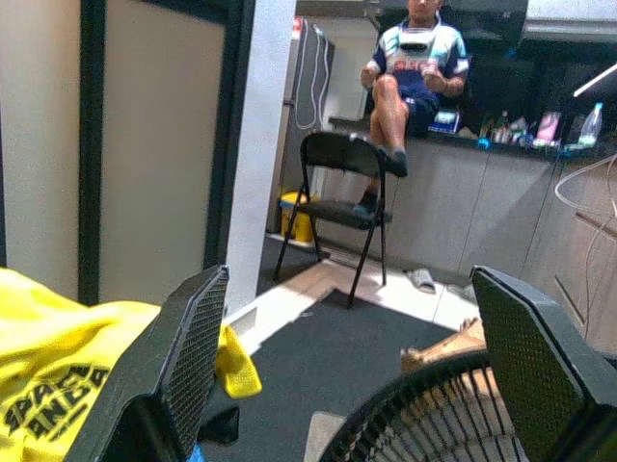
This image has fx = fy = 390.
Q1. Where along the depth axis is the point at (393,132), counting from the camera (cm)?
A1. about 169.4cm

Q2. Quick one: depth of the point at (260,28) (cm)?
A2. about 103.7cm

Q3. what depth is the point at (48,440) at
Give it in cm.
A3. about 24.5cm

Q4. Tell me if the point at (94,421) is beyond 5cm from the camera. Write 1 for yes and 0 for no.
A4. 1

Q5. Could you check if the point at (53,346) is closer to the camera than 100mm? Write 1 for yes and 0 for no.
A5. 0

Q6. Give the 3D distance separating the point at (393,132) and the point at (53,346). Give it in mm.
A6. about 1604mm

